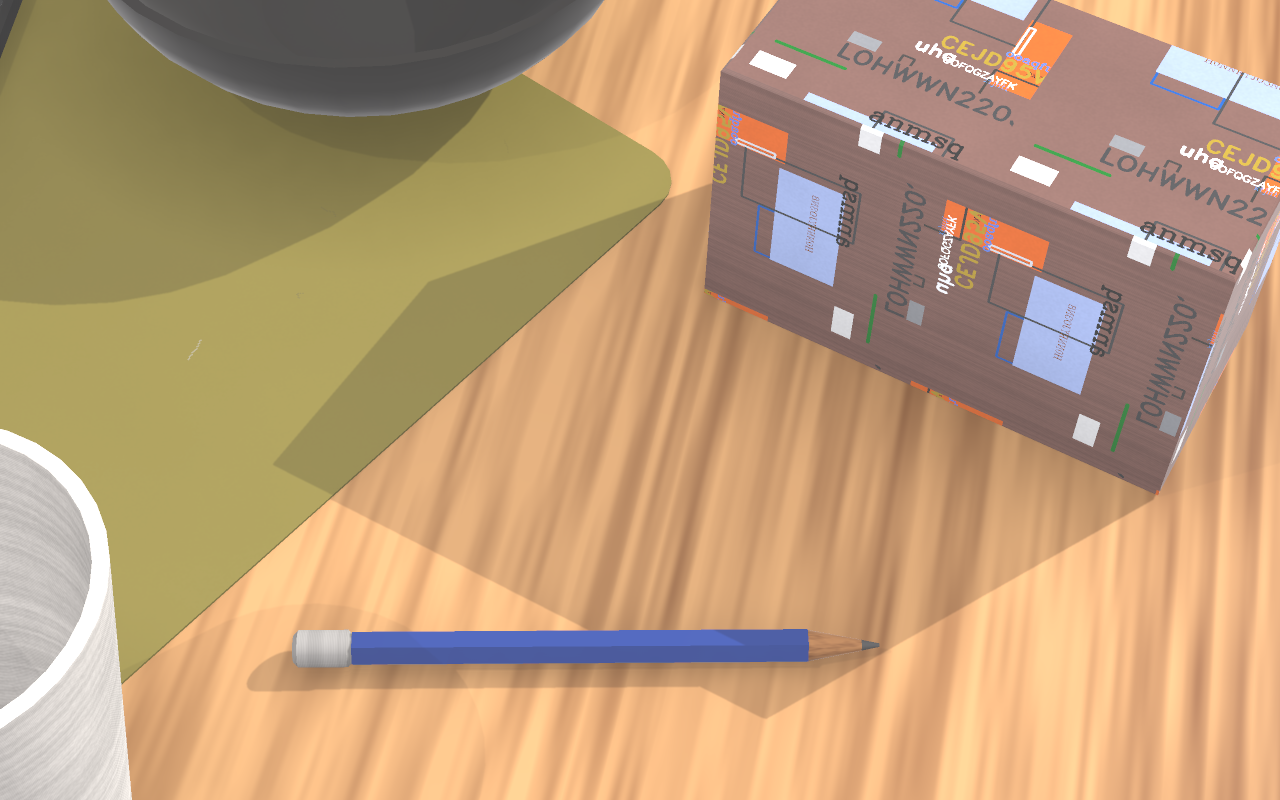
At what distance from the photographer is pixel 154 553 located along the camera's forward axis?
48.1 cm

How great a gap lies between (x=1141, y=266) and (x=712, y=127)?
0.501 feet

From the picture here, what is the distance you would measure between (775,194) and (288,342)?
0.122 metres

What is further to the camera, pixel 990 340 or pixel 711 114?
pixel 711 114

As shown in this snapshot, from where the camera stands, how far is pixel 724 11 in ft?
1.957

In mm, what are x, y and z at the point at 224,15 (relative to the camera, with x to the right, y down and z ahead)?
(-112, -103, 582)

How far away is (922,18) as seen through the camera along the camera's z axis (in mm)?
485

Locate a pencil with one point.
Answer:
(566, 647)

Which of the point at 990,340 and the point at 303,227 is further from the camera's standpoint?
the point at 303,227

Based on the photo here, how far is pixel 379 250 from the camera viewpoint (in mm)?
538

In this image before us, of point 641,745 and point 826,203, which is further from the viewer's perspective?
point 826,203

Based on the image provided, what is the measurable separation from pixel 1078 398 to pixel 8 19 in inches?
11.81

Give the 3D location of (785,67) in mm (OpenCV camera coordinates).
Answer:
(32, -73, 474)

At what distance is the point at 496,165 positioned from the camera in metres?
0.557

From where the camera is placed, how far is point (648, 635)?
18.22 inches

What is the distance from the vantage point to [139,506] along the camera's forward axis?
1.603ft

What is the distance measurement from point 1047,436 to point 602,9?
182mm

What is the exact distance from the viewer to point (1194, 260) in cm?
44.2
